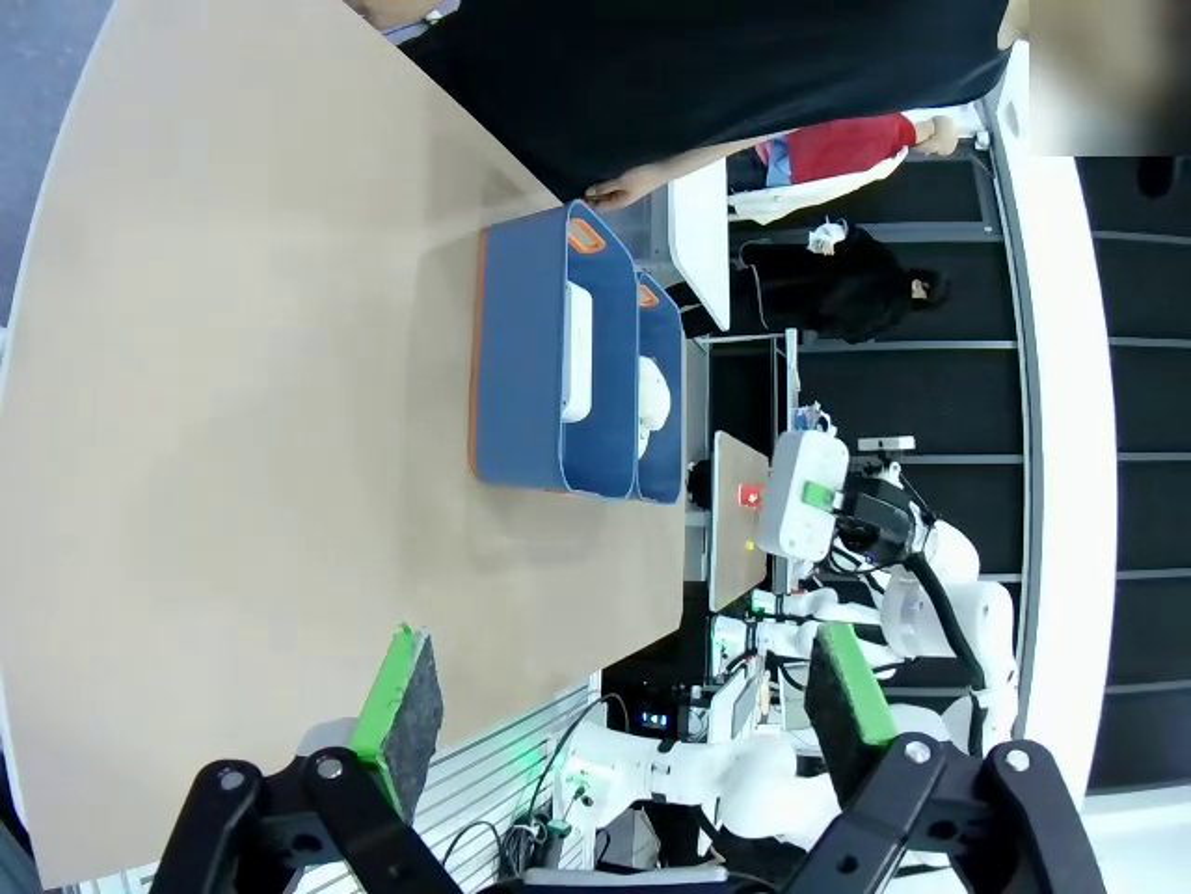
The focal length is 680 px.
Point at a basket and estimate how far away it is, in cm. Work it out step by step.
Location: (521, 373)
Edges: (552, 489), (560, 209)
Size in the image = sqrt((560 - 552)^2 + (489 - 209)^2) = 280 px
Actual size ≈ 25.2 cm
Depth = focal length * actual size / size in the image = 680 * 25.2 / 280 = 61.2 cm
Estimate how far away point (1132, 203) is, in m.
3.42
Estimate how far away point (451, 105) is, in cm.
55.9
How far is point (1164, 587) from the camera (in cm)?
305.5
